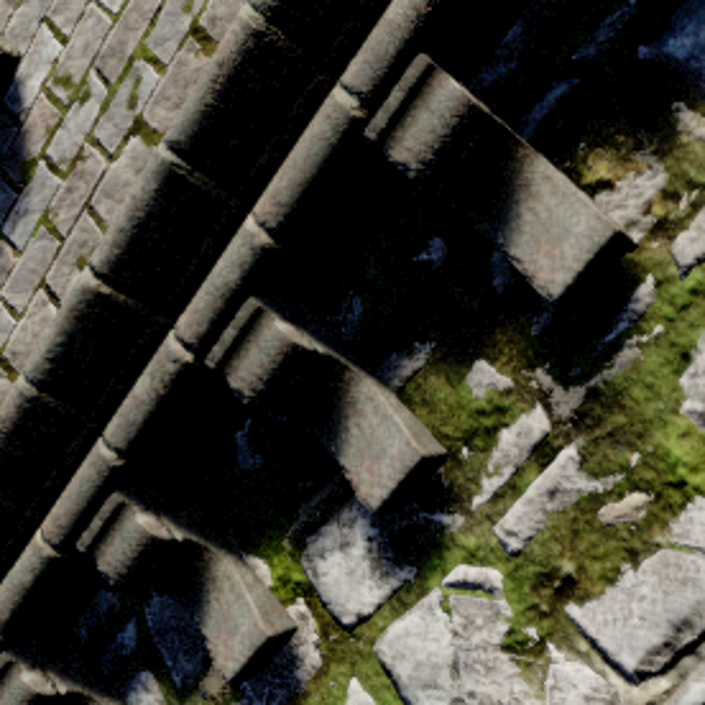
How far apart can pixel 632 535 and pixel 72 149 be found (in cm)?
246

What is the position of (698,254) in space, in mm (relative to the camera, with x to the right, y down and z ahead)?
(1114, -313, 2517)

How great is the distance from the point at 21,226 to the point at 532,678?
2.58 meters

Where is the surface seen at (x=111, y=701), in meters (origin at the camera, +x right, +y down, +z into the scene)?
(-1.06, 1.59, 3.79)

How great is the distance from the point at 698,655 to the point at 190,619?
7.15 ft

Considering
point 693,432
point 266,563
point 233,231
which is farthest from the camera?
point 266,563

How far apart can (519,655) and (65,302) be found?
210 cm

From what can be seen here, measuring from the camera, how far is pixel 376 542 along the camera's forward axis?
10.3ft

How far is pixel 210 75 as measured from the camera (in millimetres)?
2909

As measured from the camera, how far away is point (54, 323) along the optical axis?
329 cm

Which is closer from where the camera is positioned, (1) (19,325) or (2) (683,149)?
(2) (683,149)

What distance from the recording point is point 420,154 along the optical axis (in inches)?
106

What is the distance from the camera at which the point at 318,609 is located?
10.7 feet

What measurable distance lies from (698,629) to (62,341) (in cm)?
250

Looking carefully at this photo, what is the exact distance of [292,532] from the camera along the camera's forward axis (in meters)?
3.35

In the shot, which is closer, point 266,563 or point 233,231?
point 233,231

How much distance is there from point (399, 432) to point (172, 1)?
1.65 m

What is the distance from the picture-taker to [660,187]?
2595 millimetres

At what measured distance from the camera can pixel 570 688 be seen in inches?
106

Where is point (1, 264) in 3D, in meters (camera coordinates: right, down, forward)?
(-1.32, -0.31, 3.55)

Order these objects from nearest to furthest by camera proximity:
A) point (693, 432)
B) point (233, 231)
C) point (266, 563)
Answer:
1. point (693, 432)
2. point (233, 231)
3. point (266, 563)

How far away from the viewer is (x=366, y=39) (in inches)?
112
